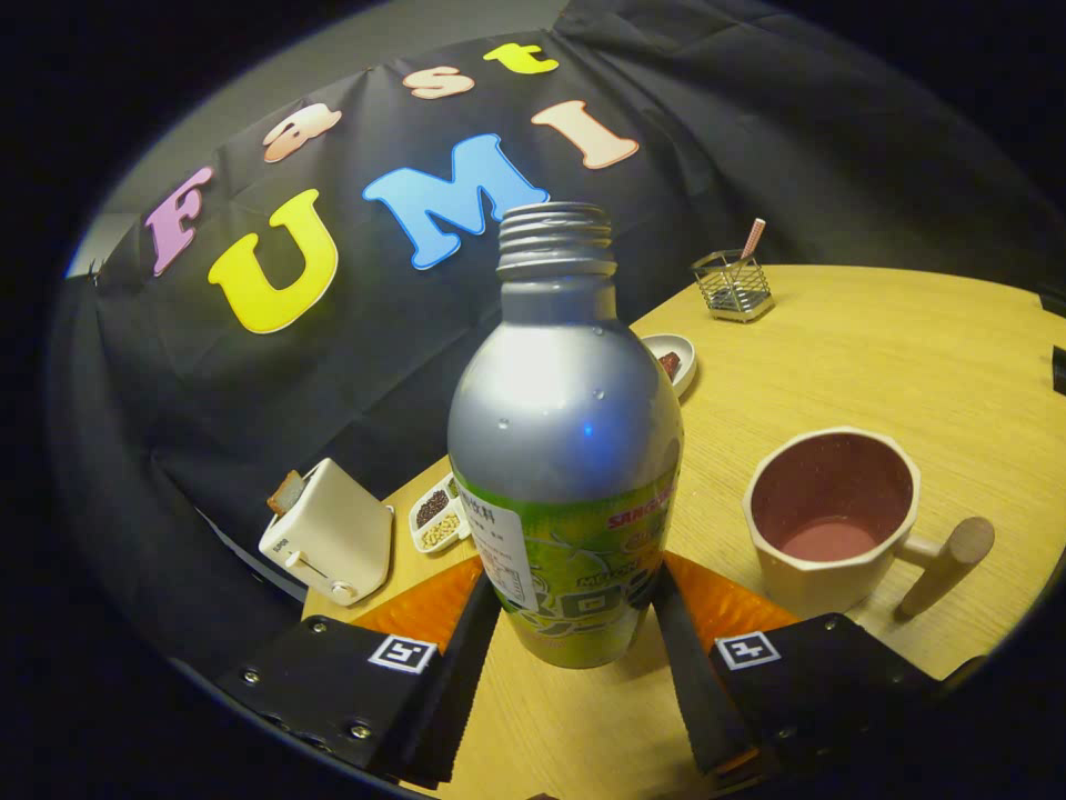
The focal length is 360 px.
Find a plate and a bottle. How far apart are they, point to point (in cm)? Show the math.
Plate: pixel (662, 342), depth ≈ 51.2 cm
Bottle: pixel (563, 415), depth ≈ 7.5 cm
Gap across the image ≈ 17.4 cm
Depth gap = 51.2 - 7.5 = 43.7 cm
Total distance = sqrt(gap across the image^2 + depth gap^2) = sqrt(17.4^2 + 43.7^2) = 47.0 cm
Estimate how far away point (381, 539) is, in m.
0.432
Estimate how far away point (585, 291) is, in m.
0.080
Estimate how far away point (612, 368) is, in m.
0.080
